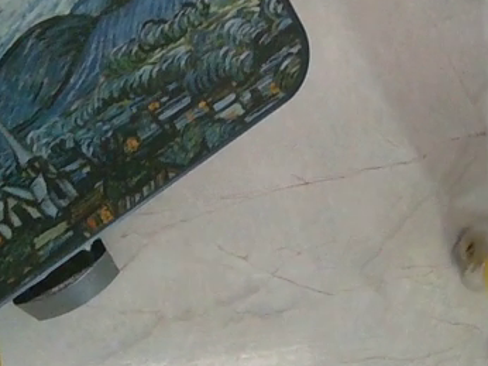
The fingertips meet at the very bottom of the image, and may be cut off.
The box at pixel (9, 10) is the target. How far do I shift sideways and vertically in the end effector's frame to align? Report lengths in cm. left: 5, up: 5
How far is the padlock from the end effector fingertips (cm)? 10
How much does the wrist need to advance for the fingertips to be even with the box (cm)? 5
